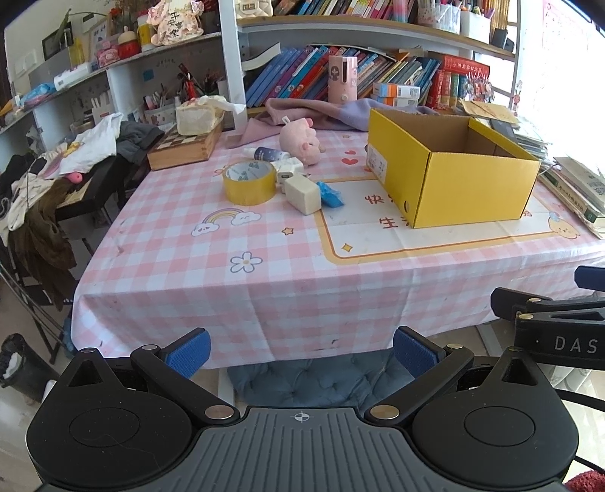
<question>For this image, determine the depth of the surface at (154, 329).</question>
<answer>From the lens, the surface at (154, 329) is about 35.9 cm away.</answer>
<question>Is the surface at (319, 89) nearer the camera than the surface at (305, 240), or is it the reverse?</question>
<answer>Of the surface at (319, 89) and the surface at (305, 240), nearest the camera position is the surface at (305, 240).</answer>
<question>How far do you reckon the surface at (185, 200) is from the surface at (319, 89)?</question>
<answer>The surface at (185, 200) and the surface at (319, 89) sit about 56.1 cm from each other.</answer>
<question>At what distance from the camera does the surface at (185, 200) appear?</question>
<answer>The range from the camera to the surface at (185, 200) is 45.3 cm.</answer>
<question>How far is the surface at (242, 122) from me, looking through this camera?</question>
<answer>The surface at (242, 122) appears at a camera distance of 71.6 cm.</answer>
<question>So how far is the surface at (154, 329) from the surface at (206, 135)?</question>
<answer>The vector from the surface at (154, 329) to the surface at (206, 135) has a length of 43.8 cm.</answer>
